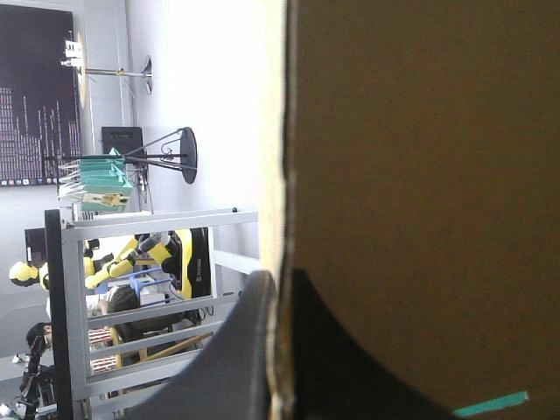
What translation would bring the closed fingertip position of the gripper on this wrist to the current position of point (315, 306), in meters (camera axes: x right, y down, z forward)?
(0.007, -0.006, -0.026)

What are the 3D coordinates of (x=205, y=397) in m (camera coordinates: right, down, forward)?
(-0.010, 0.030, 0.063)

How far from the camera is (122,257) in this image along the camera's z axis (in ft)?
7.911

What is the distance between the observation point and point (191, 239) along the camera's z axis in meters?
2.268

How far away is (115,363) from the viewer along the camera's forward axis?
174.8 cm

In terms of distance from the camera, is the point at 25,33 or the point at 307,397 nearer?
the point at 307,397

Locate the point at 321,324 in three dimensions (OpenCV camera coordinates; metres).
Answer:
(0.009, 0.027, 0.087)

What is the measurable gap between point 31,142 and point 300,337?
393.9 cm

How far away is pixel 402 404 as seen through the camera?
0.199ft

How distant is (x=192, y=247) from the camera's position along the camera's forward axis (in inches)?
89.43

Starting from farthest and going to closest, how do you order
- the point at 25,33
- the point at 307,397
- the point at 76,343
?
the point at 25,33 > the point at 76,343 > the point at 307,397

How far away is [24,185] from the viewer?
3397 mm

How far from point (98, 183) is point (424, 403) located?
2.659 metres

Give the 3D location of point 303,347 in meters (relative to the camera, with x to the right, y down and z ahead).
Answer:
(0.005, 0.029, 0.079)

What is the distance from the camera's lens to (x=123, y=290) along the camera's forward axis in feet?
8.129

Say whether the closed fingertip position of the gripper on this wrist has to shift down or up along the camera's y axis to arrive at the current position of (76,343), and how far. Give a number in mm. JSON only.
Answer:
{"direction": "down", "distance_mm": 395}

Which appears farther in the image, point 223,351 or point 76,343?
point 76,343

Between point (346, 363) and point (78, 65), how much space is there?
4.034 meters

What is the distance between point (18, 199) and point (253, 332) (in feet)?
12.617

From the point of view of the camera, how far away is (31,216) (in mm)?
3399

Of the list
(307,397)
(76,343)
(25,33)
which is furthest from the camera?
(25,33)

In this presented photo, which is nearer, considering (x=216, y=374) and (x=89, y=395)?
(x=216, y=374)

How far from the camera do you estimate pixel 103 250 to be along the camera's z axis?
8.060 ft

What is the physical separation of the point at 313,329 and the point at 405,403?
0.027 m

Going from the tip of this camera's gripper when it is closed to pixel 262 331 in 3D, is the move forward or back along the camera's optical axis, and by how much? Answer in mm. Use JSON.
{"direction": "back", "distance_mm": 35}

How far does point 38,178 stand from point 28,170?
0.316 ft

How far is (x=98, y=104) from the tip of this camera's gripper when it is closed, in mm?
4033
